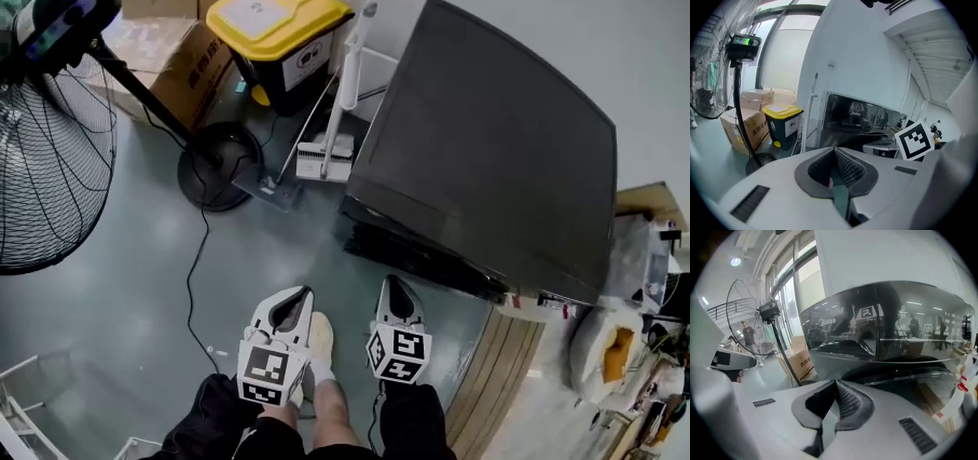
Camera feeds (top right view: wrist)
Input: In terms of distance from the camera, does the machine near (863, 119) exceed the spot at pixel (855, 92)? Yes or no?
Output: no
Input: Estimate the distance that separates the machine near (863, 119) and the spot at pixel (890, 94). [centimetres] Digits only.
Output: 150.9
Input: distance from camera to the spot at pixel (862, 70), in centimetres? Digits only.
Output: 93.4
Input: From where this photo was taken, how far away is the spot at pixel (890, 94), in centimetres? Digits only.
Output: 119.7
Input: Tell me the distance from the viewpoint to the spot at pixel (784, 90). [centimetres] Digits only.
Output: 104.9
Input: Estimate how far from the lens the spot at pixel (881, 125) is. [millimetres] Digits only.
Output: 295
